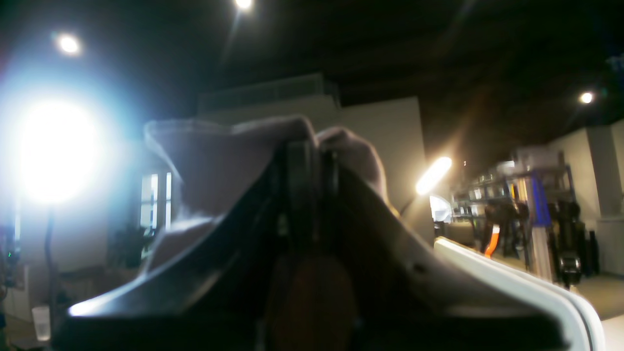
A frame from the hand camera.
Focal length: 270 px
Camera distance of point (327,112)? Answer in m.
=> Roughly 3.09 metres.
